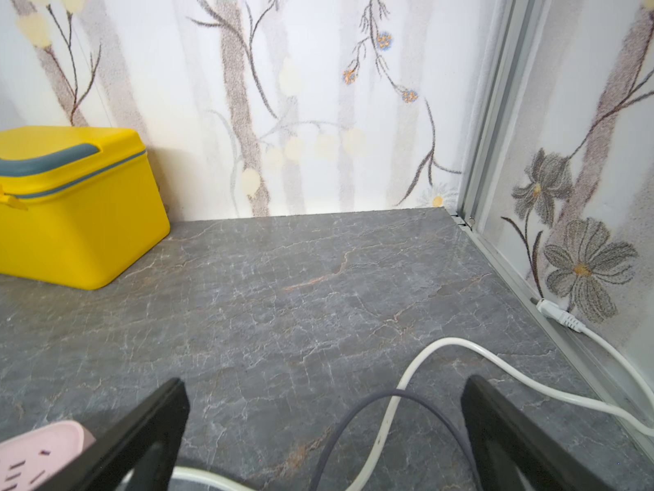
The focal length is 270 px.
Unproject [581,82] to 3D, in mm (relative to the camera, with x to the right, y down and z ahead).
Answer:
(303, -181, 331)

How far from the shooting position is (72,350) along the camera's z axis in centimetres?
28.0

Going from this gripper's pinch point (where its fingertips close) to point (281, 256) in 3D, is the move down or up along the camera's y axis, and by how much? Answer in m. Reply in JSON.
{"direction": "up", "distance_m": 0.034}

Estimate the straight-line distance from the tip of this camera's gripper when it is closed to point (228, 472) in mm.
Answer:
161

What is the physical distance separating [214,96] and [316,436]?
1.454 ft

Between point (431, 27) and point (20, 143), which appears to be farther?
point (431, 27)

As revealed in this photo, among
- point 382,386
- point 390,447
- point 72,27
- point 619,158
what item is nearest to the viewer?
point 390,447

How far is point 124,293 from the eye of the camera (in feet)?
1.127

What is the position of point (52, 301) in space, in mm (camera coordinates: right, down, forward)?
(-342, 65, 336)

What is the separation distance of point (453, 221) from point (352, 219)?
165 mm

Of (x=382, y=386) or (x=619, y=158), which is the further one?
(x=619, y=158)

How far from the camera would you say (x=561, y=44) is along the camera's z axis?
0.349 metres

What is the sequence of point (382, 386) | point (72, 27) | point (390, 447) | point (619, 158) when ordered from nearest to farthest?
point (390, 447) → point (382, 386) → point (619, 158) → point (72, 27)

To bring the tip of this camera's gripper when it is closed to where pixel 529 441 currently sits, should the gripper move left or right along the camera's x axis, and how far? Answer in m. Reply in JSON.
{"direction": "right", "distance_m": 0.051}

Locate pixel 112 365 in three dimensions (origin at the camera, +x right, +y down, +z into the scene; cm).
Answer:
(-21.1, 10.9, 26.7)

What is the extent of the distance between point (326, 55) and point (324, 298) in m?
0.330

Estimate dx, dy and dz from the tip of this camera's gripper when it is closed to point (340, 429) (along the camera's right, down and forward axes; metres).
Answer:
(0.012, 0.085, 0.123)

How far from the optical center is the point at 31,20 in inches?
14.31

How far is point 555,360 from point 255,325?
291 mm

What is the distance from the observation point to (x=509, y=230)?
46.8 cm

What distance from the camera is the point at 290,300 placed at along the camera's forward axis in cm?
33.2

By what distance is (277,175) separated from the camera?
0.484m

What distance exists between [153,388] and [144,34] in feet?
1.428

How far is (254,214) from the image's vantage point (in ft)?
1.694

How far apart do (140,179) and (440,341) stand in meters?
0.417

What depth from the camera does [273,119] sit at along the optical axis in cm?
44.2
